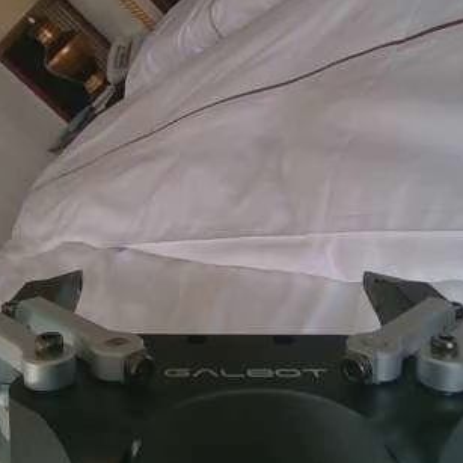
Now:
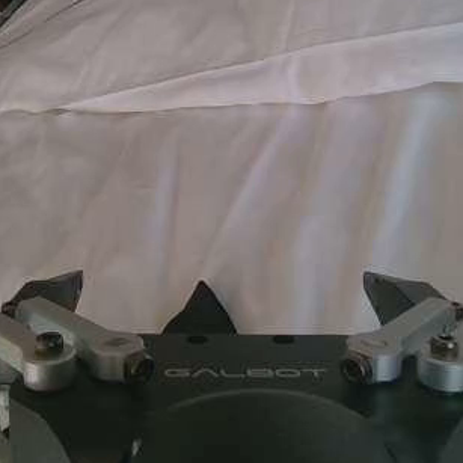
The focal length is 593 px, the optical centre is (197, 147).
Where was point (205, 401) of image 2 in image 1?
on the gripper
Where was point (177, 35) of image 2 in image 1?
[225, 193]
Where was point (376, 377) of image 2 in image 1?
on the gripper
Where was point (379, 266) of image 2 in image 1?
out of view
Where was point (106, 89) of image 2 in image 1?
[161, 236]
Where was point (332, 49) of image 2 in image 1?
[365, 236]
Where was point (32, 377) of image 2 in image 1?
on the gripper
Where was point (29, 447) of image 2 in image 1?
on the gripper
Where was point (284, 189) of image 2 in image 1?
hidden
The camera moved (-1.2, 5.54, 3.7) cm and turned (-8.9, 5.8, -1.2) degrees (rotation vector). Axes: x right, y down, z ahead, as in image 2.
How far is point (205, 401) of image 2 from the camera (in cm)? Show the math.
In image 1: it moves with the camera, so can't triangulate
Depth ≈ 10.5 cm
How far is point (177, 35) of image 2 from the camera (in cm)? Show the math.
In image 1: (225, 193)
Lens distortion: small
Corrected for the turn = (225, 193) rotated by (8.9, -5.8, 1.2) degrees = (165, 101)
Shift in y = 101 - 35 = 66 px
Pixels from centre = 101 - 147 = -46 px
Depth = (focal length * move down - pixels from centre * move ahead) / shift = (593 * 5.54 - (-46) * 3.7) / 66 = (3285.22 - (-170.2)) / 66 = 3455.42 / 66 = 52.4 cm
